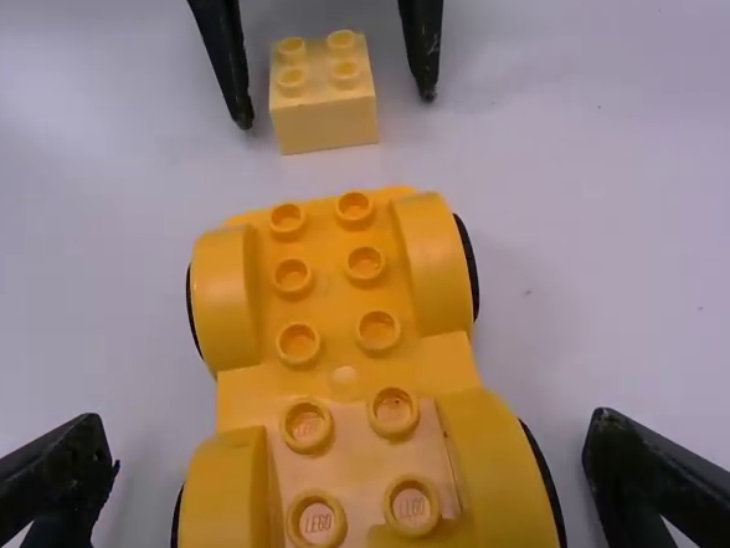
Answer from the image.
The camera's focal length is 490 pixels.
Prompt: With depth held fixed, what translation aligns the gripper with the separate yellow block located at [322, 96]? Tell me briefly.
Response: Shift it 1 cm to the left and 5 cm up.

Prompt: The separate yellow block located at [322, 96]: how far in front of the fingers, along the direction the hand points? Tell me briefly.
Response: Around 8 cm forward.

